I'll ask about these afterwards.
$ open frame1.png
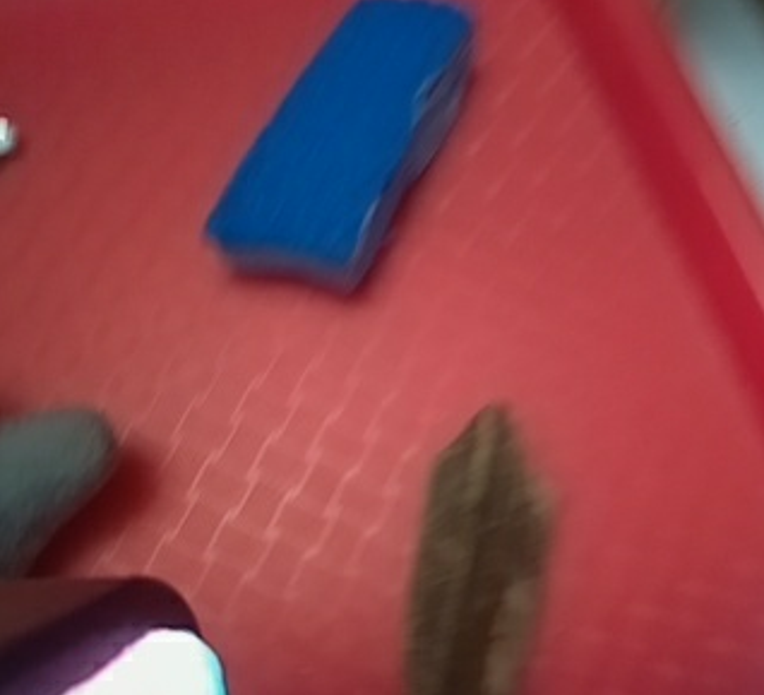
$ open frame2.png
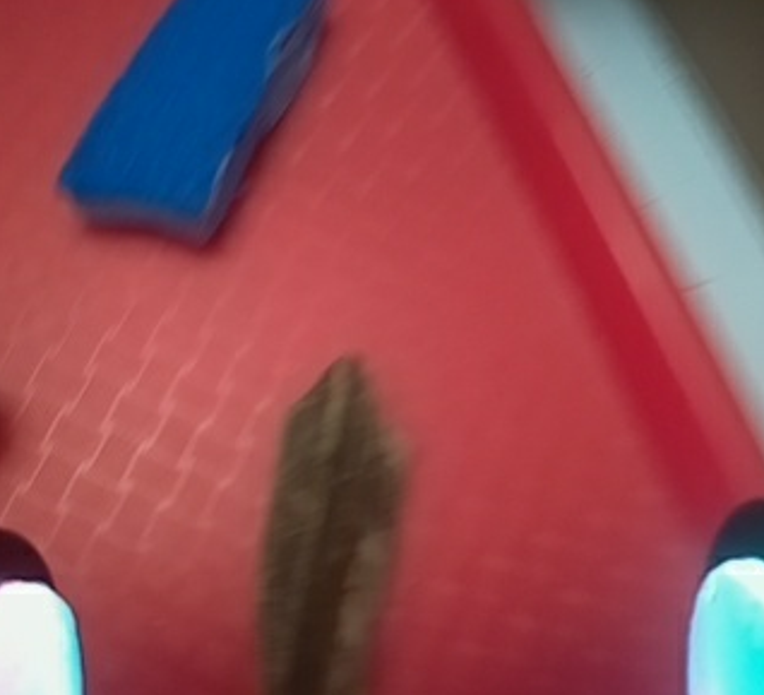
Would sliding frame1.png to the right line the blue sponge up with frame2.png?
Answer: No.
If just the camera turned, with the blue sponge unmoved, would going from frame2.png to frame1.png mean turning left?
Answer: Yes.
